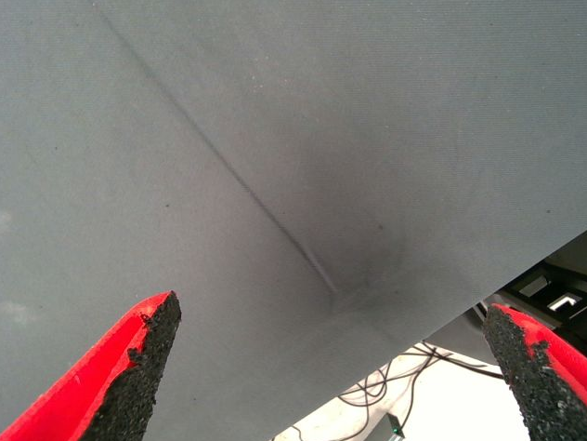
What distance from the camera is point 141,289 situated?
0.217m

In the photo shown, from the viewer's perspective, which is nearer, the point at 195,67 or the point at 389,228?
the point at 195,67

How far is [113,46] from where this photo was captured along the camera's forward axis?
0.185 m

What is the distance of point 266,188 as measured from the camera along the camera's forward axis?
206 millimetres

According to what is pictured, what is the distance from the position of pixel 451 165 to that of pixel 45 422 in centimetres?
20.9

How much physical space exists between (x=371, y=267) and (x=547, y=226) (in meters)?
0.111

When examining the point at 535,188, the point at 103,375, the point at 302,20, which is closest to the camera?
the point at 103,375

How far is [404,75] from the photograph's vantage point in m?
0.195

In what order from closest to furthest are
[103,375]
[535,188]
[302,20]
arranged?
[103,375], [302,20], [535,188]

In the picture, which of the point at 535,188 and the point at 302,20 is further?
the point at 535,188

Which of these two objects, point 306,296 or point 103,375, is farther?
point 306,296

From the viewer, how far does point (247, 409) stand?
0.788 feet

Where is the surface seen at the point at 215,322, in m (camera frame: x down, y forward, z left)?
(0.063, 0.225, 0.049)

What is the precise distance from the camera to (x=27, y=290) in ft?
0.704

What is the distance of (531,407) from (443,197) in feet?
0.485

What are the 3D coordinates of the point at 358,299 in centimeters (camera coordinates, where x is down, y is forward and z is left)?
(4.9, 22.4, -4.0)

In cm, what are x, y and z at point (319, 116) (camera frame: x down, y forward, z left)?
(-5.7, 19.8, -1.5)

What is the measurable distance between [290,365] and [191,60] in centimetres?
19.0

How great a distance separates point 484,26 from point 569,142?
0.084 metres

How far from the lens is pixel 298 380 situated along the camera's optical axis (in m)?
0.236

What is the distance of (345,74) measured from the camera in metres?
0.194

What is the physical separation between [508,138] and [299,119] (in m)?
0.121

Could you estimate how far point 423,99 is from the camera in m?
0.198
